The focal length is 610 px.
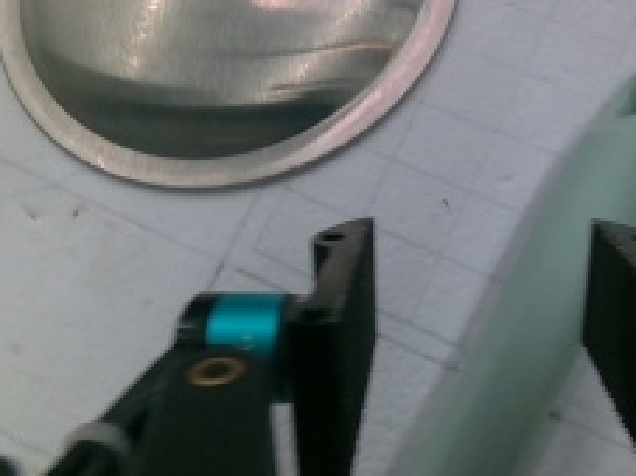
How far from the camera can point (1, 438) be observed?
0.17 meters

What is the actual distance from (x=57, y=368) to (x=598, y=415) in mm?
141

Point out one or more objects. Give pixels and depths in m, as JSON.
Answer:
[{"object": "mint-handled whisk", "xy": [558, 312], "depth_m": 0.136}]

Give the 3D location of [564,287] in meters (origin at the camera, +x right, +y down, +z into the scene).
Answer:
(0.058, 0.012, 0.136)

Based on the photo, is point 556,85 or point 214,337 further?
point 556,85

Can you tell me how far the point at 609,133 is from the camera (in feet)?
0.48

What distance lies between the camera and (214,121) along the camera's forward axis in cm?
18.0

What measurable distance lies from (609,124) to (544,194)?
25 mm

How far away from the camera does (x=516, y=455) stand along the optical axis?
0.435 ft

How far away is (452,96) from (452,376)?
3.10 inches

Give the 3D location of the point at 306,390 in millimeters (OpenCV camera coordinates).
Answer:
(-1, 19, 78)

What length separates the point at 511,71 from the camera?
16.9cm

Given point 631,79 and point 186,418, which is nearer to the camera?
point 186,418

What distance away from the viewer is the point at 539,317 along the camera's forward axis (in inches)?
5.38

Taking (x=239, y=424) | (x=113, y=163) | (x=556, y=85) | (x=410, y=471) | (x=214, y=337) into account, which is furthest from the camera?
(x=113, y=163)

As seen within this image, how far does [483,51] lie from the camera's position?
0.17 m

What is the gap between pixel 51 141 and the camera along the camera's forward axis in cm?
19.5

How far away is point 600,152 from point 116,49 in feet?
0.47
